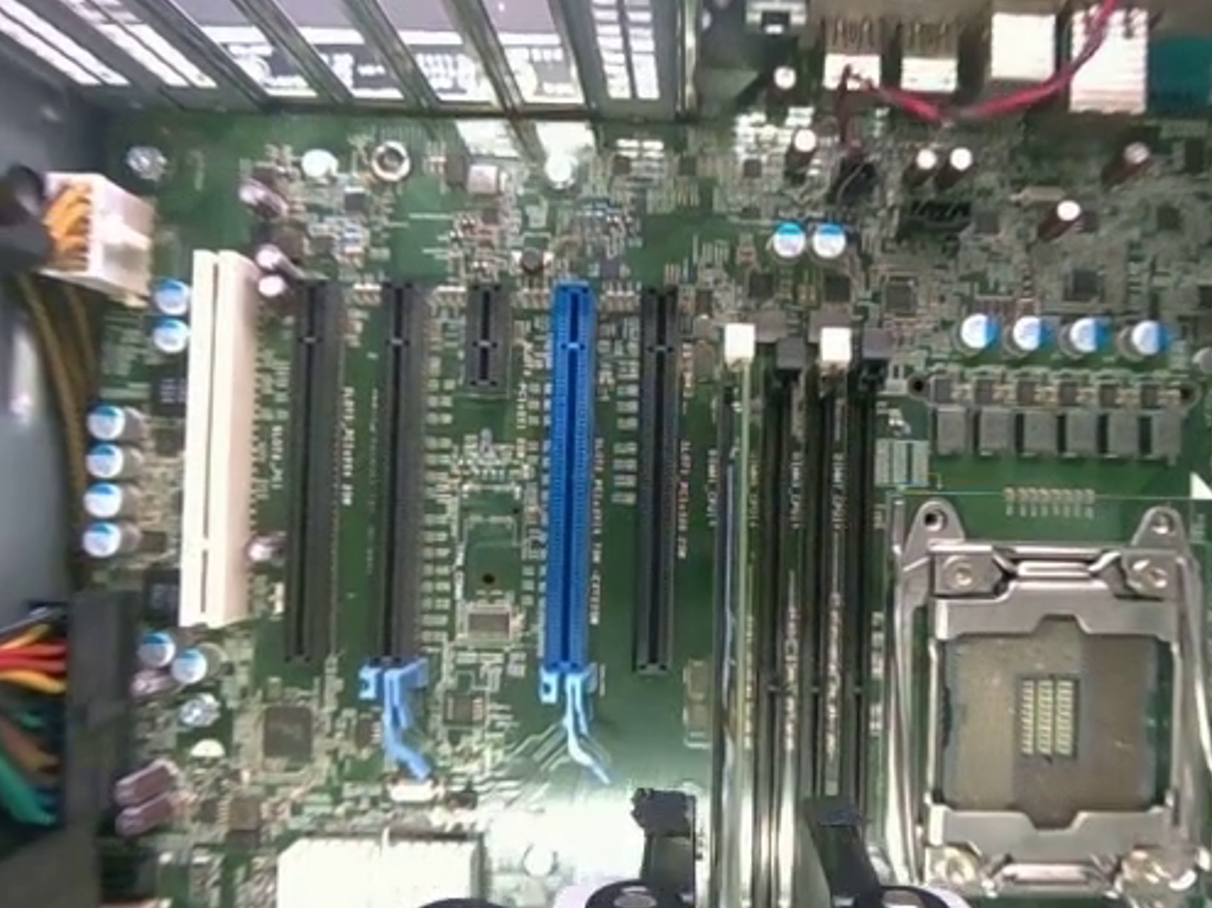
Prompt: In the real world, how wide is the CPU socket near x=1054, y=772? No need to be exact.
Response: 79 mm, roughly.

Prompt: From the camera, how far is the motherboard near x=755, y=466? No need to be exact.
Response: I'd estimate 236 mm.

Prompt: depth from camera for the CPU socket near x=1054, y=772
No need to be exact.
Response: 234 mm.

